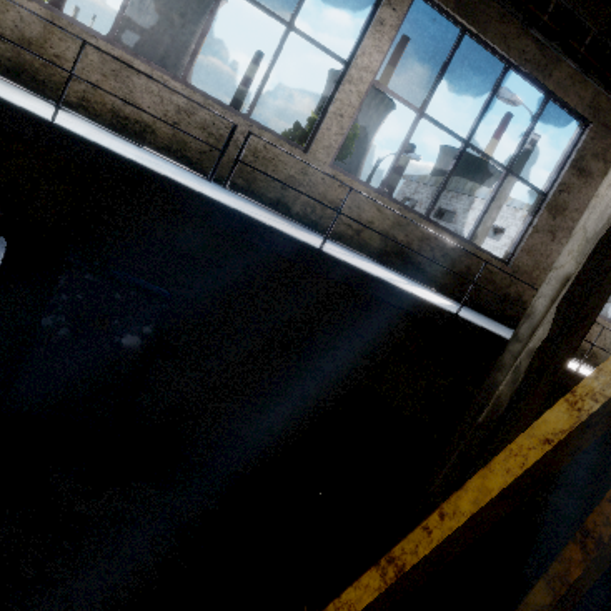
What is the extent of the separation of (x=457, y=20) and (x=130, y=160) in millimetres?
5462

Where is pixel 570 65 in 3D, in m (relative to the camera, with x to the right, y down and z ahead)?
(4.08, -3.69, 8.09)

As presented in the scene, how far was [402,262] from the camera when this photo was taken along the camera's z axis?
8.36 metres

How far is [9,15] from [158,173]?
126 inches

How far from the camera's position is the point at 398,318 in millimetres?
8695

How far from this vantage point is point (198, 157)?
6928 mm

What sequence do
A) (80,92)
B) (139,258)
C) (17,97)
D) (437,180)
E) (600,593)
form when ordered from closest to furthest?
(17,97), (80,92), (139,258), (600,593), (437,180)

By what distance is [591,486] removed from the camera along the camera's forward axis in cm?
1166

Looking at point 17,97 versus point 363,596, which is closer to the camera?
point 17,97

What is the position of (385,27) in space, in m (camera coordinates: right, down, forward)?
(1.08, -3.74, 7.07)

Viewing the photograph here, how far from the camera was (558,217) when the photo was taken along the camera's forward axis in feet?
29.4

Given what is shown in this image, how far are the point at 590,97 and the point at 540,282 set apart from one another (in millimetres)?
3081

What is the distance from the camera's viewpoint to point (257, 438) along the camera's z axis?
8.65 meters

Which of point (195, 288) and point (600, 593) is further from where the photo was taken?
point (600, 593)

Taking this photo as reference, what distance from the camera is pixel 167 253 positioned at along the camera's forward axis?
723 centimetres

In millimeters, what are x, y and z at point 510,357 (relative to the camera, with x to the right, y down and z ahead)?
(2319, 580, 6027)

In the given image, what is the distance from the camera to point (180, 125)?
673 cm

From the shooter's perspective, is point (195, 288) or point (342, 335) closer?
point (195, 288)

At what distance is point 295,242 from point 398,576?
3.36 metres

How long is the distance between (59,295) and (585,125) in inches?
329

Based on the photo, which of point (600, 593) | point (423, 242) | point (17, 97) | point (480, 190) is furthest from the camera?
point (480, 190)

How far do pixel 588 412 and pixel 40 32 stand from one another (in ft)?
22.6

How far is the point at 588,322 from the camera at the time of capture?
5767 mm
